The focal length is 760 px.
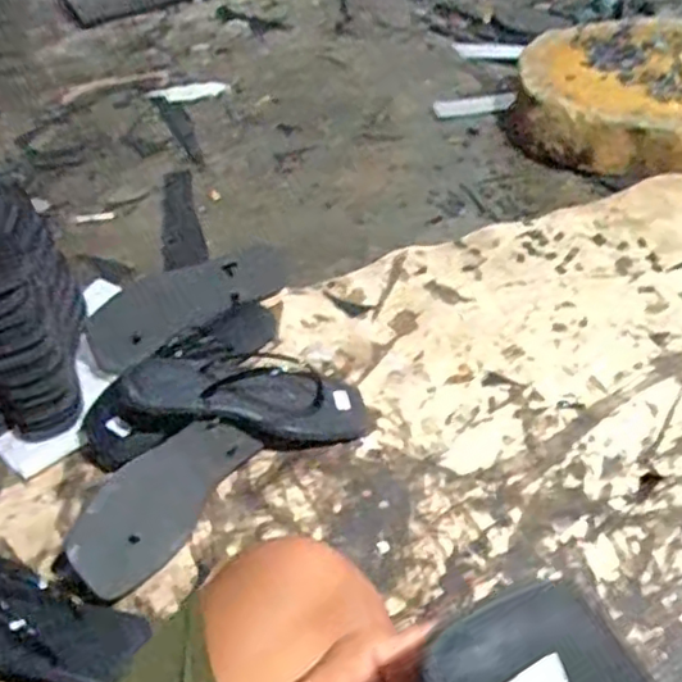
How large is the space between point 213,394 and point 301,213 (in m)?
0.384

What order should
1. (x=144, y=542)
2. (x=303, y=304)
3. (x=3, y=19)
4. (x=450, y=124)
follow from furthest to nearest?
(x=3, y=19)
(x=450, y=124)
(x=303, y=304)
(x=144, y=542)

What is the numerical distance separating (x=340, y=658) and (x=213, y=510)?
18.11 inches

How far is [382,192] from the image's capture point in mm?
1054

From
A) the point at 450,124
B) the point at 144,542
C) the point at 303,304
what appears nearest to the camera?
the point at 144,542

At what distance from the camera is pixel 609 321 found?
0.836 metres

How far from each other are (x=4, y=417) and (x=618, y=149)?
0.796 meters

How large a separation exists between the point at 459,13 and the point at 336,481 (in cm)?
106.7

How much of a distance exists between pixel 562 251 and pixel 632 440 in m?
0.288

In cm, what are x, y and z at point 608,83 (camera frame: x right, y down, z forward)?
(37.3, -35.8, 102.7)

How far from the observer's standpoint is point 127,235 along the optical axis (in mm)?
1092

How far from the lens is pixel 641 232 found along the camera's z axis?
91.1cm

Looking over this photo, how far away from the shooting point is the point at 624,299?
853mm

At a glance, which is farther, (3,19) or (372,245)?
(3,19)

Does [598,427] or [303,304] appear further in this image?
[303,304]

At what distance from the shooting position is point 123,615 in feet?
2.209

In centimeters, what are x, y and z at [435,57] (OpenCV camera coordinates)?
(15.8, -47.3, 124.9)

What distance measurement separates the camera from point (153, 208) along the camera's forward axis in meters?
1.128

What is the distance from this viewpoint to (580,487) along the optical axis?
69.9 cm

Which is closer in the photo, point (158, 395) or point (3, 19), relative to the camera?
point (158, 395)

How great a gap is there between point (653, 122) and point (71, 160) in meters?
0.900

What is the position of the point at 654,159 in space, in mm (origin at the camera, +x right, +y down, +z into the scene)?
(406, -235, 951)

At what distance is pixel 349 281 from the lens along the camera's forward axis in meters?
0.931
